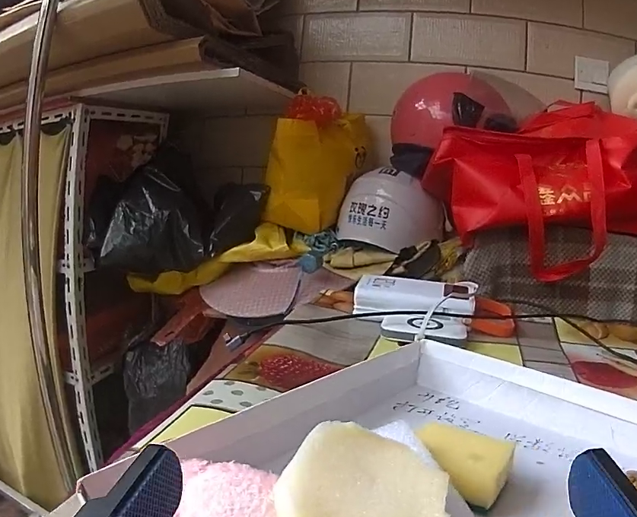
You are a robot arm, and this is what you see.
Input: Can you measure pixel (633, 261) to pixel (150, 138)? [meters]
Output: About 1.036 m.
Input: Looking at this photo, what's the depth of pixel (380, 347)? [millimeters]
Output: Depth: 483 mm.
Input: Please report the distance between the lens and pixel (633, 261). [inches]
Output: It's 25.1 in away.
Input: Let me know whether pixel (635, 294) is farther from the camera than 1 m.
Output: no
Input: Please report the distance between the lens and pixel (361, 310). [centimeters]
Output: Depth: 55.7 cm.
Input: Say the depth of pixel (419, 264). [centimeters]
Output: 82.0 cm, roughly.
